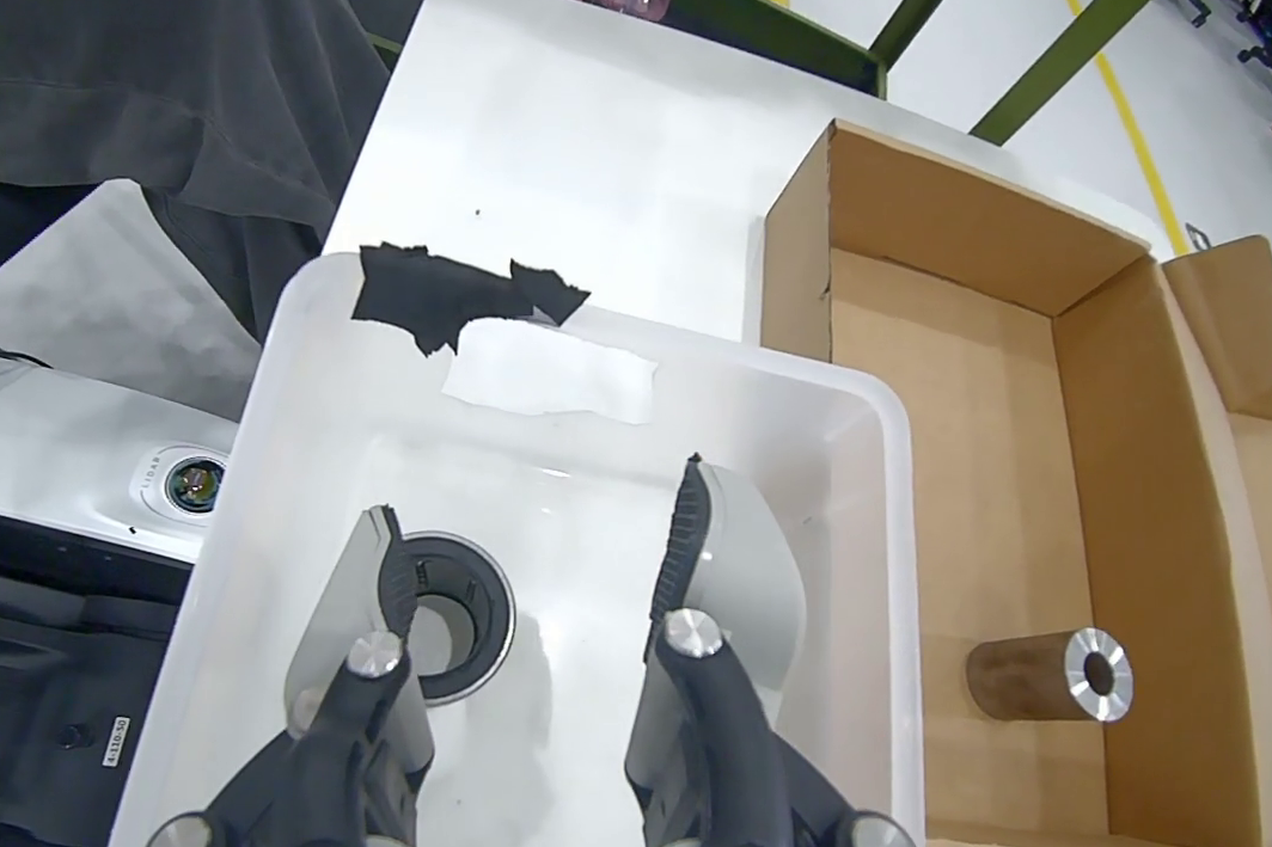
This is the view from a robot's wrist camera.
Looking at the tray and the dark cloth, what sits nearer the lens is the tray.
The camera sees the metal cylinder at a depth of 23.1 cm.
Taking depth into account, the dark cloth located at (x=55, y=56) and the tray located at (x=293, y=319) are 34.5 cm apart.
In reality, the metal cylinder is 3.7 cm wide.
